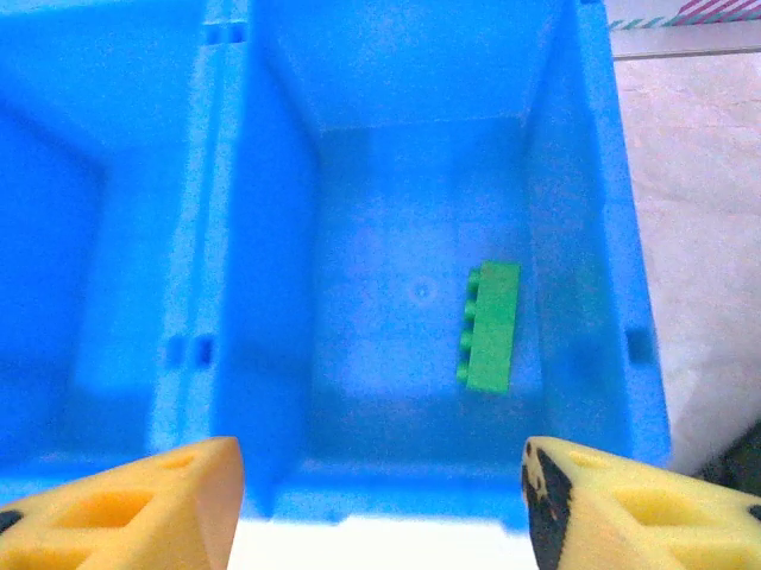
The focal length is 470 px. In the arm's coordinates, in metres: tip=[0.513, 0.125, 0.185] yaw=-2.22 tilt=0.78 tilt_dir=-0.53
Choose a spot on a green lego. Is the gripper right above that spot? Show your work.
Green lego: pixel (492, 284)
Going straight down, the gripper lands at: (419, 446)
Error right in the image ≈ 0.041 m
Error up in the image ≈ 0.075 m
Image right, in the arm's axes = (cos(yaw), sin(yaw)) = (cos(-2.22), sin(-2.22)) = (-0.605, -0.797)
Image up, in the arm's axes = (-sin(yaw), cos(yaw)) = (0.797, -0.605)
Move = error right × image right + error up × image up = 0.041 × (-0.605, -0.797) + 0.075 × (0.797, -0.605) = (0.035, -0.078) m
New position = tip + move = (0.513, 0.125) + (0.035, -0.078) = (0.548, 0.047) m
Length of the move = √(0.035² + (-0.078)²) = 0.085 m
Lined up (within 0.02 m)? 0.085 ≥ 0.02, so no
